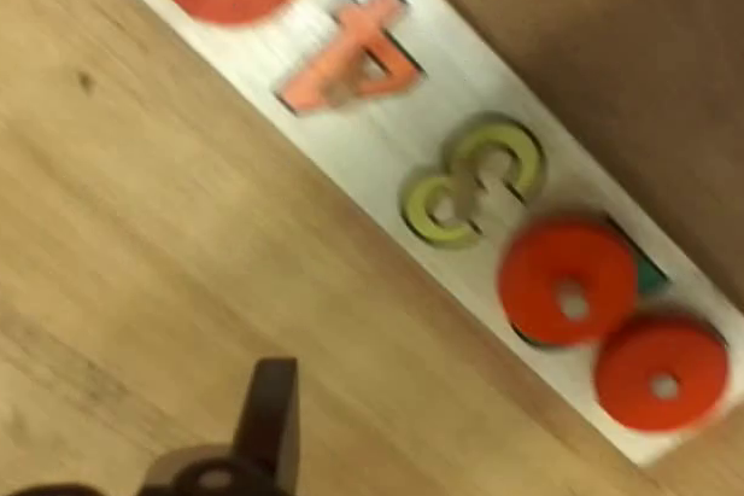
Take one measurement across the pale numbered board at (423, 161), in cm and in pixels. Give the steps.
True size ≈ 5.6 cm
Opposite edges: (370, 215), (513, 71)
Size in pixels = √((513 - 370)² + (215 - 71)²) = 203 px
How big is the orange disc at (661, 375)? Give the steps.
True size ≈ 3.6 cm
Opposite edges: (595, 375), (727, 375)
Size in pixels = 727 - 595 = 132 px
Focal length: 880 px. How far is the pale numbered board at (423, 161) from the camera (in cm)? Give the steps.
Depth = focal length × true size / size in pixels = 880 × 5.6 / 203 = 24.3 cm
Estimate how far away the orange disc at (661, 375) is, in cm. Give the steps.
Depth = focal length × true size / size in pixels = 880 × 3.6 / 132 = 24.0 cm
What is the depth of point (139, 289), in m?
0.268
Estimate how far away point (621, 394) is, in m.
0.247
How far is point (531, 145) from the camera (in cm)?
23.8
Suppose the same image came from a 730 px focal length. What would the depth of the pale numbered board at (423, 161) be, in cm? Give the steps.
Depth = focal length × true size / size in pixels = 730 × 5.6 / 203 = 20.1 cm
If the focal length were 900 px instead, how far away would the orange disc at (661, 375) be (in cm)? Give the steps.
Depth = focal length × true size / size in pixels = 900 × 3.6 / 132 = 24.5 cm
